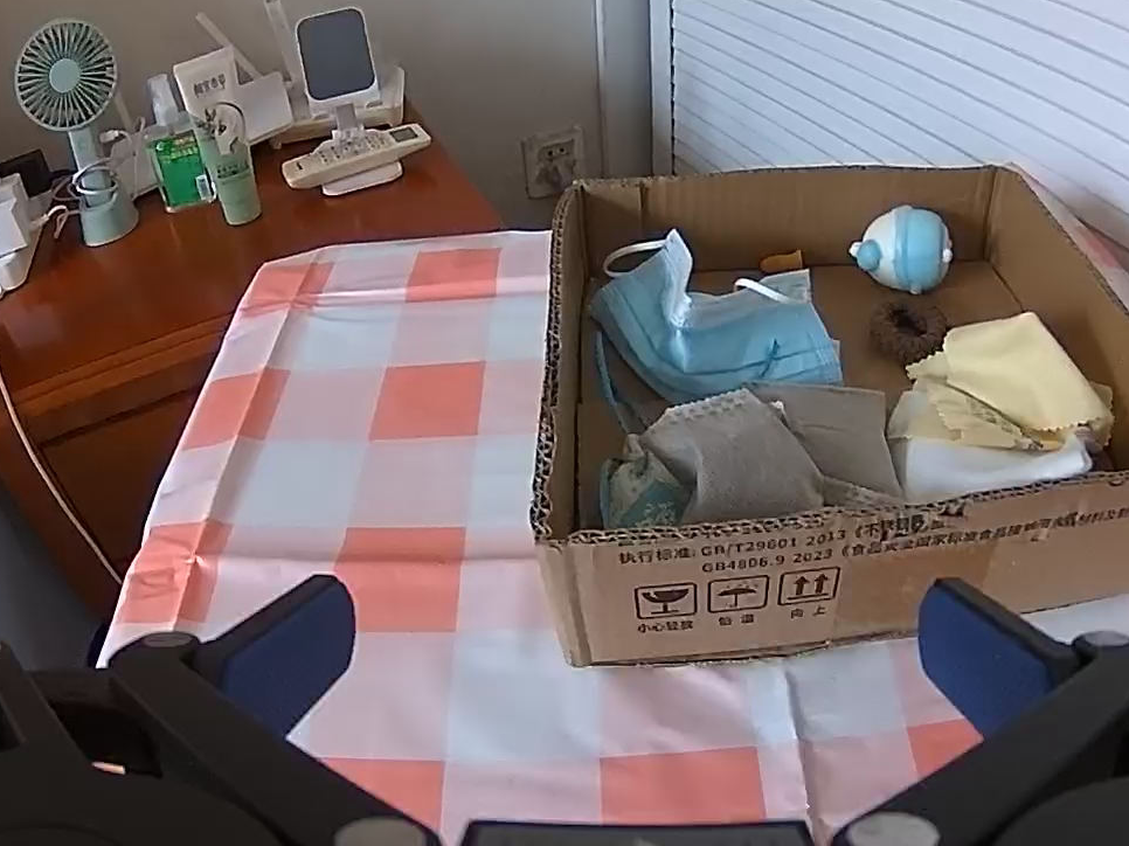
(1) Check whether the width of the glossy round blue-and-white animal toy at (902, 249) is under 2 centimeters.
Solution: no
(2) Which sits further from the lens, the wooden nightstand at (110, 339) or the glossy round blue-and-white animal toy at (902, 249)?
Solution: the wooden nightstand
(3) i need the depth for the small green fan at (64, 64)
Solution: about 61.9 centimeters
(4) Which of the cardboard box at (818, 576) or the brown knobbly scrunchie at (909, 328) is the shorter distance from the camera?
Solution: the cardboard box
